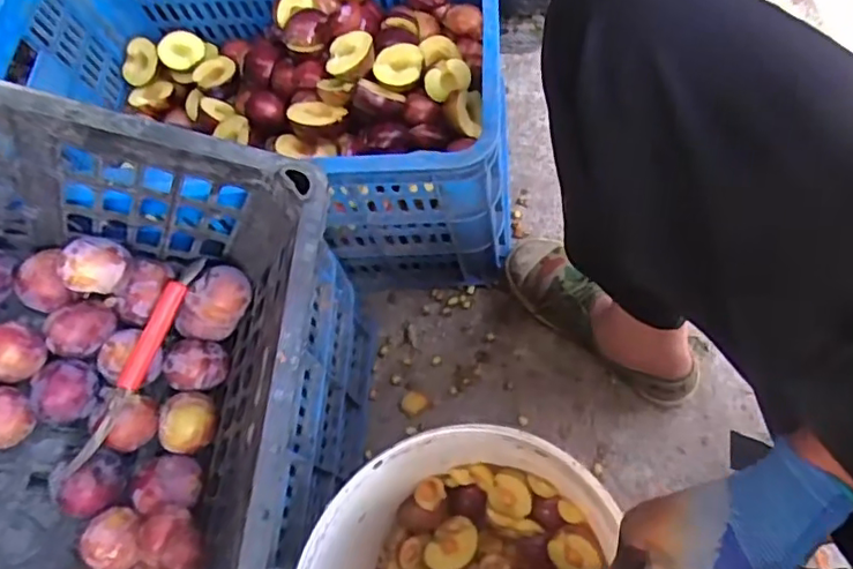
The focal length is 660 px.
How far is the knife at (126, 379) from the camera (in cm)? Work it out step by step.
Edges: (195, 261), (57, 495)
Real size across the line of sight ≈ 22.7 cm
Size in the image = √((195 - 57)² + (495 - 261)²) = 272 px
Distance = focal length × real size / size in the image = 660 × 22.7 / 272 = 55.1 cm
